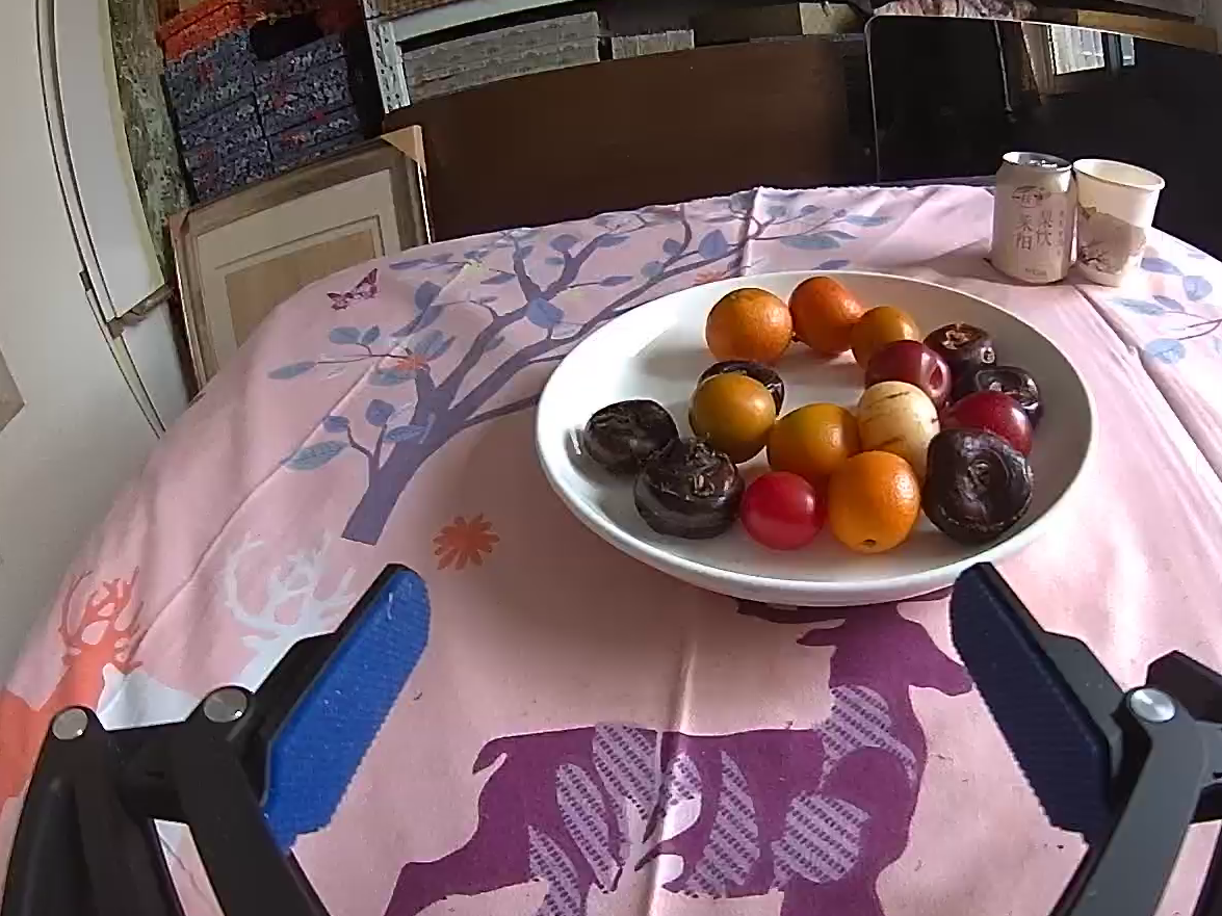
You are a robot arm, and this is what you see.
the small red tomato width (real) (centimetres): 3
foreground pick, the paper cup vs the small red tomato: small red tomato
depth at the drink can (centimetres): 40
lens-to-white bowl distance (centimetres): 36
the white bowl seen at x=635, y=334 distance from the paper cup seen at x=1116, y=219 (centimetres): 35
